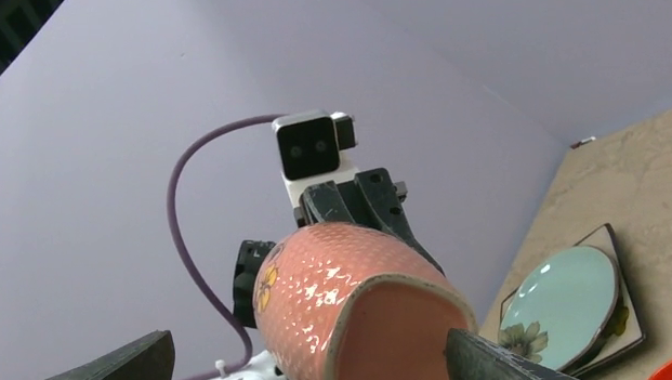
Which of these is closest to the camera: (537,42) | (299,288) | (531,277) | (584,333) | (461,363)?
(461,363)

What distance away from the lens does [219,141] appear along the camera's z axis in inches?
31.76

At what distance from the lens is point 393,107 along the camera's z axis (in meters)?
0.888

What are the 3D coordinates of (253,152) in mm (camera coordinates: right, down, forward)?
(-143, -65, 816)

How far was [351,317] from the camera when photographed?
0.453ft

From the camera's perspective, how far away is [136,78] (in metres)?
0.798

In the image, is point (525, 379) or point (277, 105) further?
point (277, 105)

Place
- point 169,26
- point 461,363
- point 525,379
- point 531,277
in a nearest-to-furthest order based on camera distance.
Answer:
1. point 525,379
2. point 461,363
3. point 531,277
4. point 169,26

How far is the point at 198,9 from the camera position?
2.779ft

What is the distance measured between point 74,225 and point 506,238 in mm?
750

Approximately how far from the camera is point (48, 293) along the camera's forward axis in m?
0.694

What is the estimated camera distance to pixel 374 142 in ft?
2.841

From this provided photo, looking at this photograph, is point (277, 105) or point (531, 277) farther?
point (277, 105)

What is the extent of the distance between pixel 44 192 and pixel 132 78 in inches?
9.33

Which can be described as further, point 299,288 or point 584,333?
point 584,333

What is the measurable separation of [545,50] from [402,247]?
72.1 cm

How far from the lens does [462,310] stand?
5.68 inches

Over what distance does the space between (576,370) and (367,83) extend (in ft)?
1.895

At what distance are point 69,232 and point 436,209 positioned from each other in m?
0.622

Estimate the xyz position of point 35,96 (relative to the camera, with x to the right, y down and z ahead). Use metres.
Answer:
(-0.496, -0.153, 0.755)

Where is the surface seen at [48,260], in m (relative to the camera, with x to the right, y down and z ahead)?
(-0.451, 0.110, 0.704)

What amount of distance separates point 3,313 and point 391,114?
720 mm

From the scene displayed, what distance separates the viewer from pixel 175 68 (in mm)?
815
